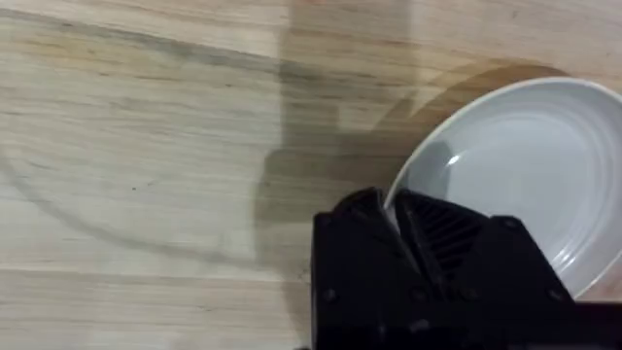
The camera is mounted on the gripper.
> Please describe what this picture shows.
A black gripper is positioned at the edge of a round white dish resting on a light wooden surface, with shadows cast across the wood.
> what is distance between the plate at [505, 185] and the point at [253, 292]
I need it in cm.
17.2 cm
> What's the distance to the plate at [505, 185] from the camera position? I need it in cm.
21.8 cm
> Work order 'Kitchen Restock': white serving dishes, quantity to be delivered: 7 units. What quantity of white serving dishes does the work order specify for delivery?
7 units
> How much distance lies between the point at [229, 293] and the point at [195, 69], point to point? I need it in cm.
13.6 cm
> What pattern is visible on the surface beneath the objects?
The surface displays a streaked wood grain.
